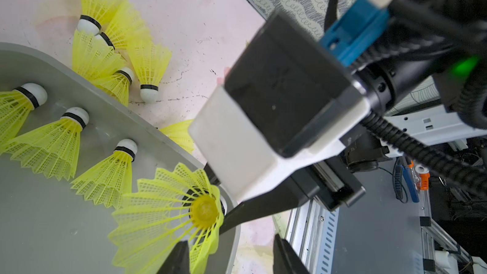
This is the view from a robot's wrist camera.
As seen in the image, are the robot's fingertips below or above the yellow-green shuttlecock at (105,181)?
Below
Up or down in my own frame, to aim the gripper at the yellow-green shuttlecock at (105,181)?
Down
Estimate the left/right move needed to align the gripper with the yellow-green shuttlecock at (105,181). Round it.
Left by 14cm
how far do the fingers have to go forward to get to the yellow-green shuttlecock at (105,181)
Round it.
12cm
